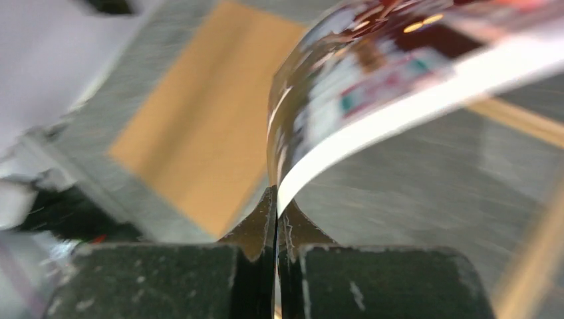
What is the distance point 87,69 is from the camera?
0.662 meters

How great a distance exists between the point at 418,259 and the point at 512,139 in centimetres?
47.3

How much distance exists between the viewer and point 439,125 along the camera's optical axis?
422 mm

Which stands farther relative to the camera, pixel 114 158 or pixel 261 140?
pixel 114 158

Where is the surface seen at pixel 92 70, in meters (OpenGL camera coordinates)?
(-0.445, 0.212, -0.673)

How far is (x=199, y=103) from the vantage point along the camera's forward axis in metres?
0.542

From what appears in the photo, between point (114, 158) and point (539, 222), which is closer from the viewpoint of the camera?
point (539, 222)

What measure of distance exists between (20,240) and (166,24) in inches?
20.66

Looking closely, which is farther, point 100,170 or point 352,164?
point 100,170

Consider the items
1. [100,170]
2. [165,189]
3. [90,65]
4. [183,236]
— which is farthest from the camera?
[90,65]

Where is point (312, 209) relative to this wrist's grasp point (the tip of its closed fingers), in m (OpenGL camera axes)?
(0.050, -0.057, -0.283)

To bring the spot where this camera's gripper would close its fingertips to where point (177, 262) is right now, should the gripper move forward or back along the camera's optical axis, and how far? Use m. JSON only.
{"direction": "back", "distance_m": 0.117}

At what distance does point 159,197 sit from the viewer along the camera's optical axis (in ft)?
1.654

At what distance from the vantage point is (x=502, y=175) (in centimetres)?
38.3

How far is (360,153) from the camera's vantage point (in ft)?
1.444

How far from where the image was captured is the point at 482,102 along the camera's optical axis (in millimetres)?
416

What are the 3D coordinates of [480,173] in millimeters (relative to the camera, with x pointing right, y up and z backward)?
(273, -18, -390)

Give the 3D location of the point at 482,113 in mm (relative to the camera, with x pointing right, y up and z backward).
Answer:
(292, 68, -412)

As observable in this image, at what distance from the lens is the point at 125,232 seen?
0.482 meters

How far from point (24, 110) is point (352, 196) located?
0.698 metres

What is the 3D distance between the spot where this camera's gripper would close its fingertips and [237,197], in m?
0.329

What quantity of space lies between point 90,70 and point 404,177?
71.6cm

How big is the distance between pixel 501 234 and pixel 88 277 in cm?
45.8

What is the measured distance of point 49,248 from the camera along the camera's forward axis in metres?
0.529

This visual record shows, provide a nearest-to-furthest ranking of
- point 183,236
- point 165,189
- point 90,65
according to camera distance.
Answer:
point 183,236 < point 165,189 < point 90,65

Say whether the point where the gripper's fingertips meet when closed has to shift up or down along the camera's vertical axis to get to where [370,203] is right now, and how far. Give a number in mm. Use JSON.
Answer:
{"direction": "down", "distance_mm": 45}

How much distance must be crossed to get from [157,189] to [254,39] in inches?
13.20
